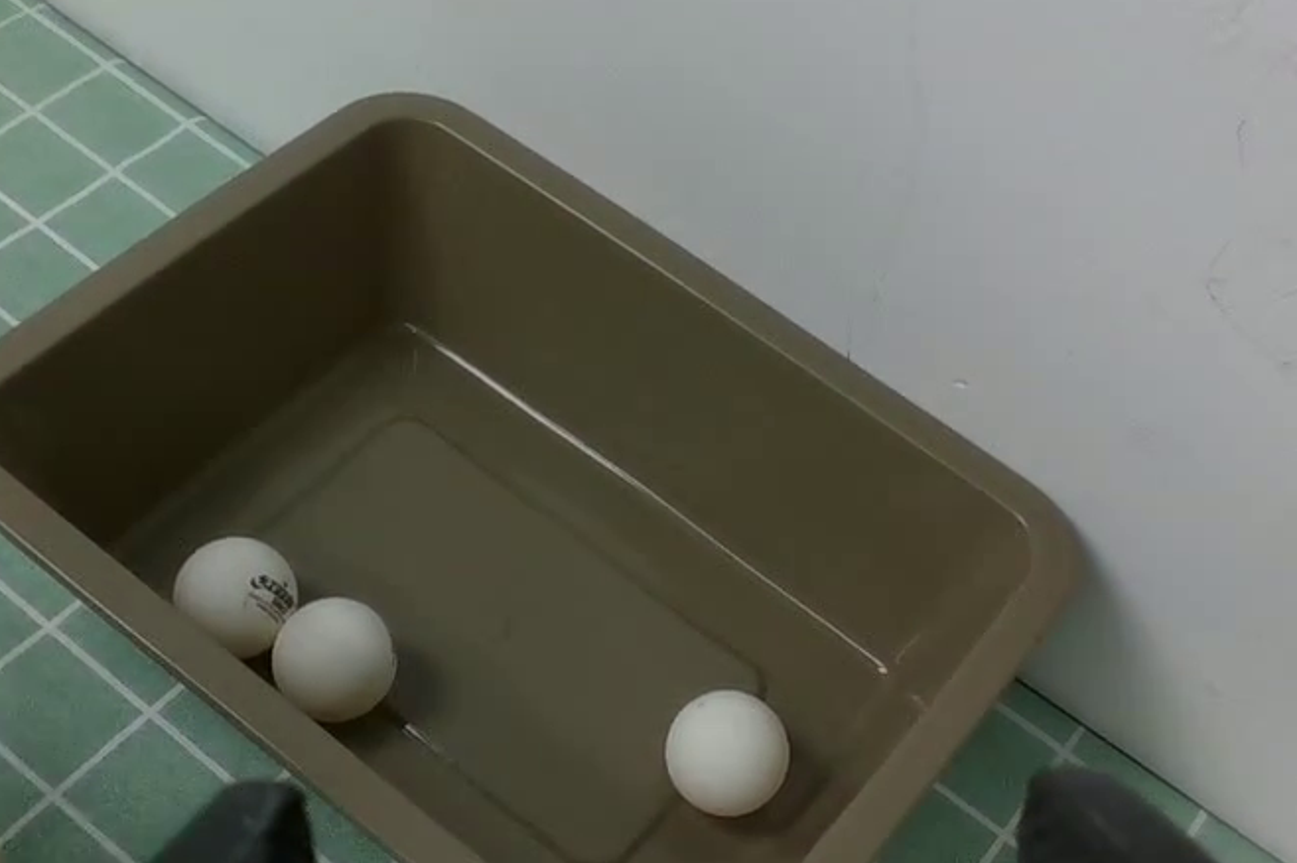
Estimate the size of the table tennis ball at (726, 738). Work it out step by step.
Real size ≈ 4.0 cm
Edge pixels: (726, 690), (726, 816)
Size in pixels = 816 − 690 = 126 px
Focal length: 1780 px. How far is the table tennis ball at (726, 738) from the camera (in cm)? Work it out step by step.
Depth = focal length × real size ÷ size in pixels = 1780 × 4.0 ÷ 126 = 56.5 cm
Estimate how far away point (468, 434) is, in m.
0.670
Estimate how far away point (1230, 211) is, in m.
0.470
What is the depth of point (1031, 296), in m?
0.532
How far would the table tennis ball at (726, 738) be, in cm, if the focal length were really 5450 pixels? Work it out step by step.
Depth = focal length × real size ÷ size in pixels = 5450 × 4.0 ÷ 126 = 173.0 cm
